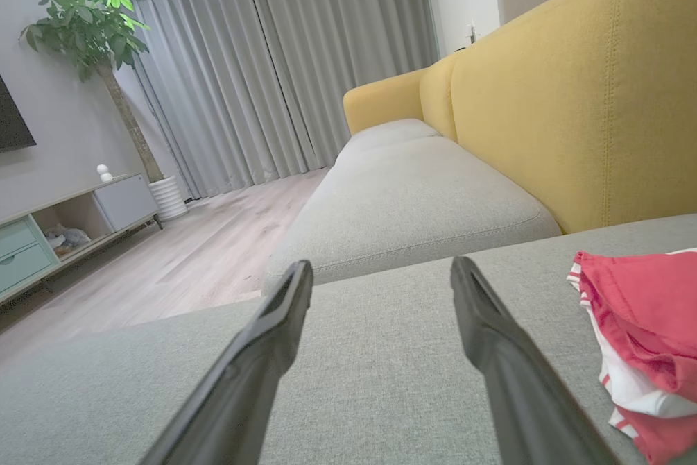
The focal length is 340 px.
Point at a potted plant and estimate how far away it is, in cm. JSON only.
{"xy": [100, 27], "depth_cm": 249.2}
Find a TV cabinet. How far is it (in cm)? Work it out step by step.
Position in the image: (16, 243)
Edges: (13, 215), (46, 278)
Size in the image = sqrt((46 - 13)**2 + (278 - 215)**2) = 71 px
True size ~ 36.9 cm
Distance from the camera = focal length * true size / size in the image = 340 * 36.9 / 71 = 176.7 cm
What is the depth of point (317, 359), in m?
0.294
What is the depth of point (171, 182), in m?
3.098
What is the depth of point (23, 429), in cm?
31.2
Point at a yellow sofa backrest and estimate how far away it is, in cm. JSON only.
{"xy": [612, 96], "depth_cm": 45.4}
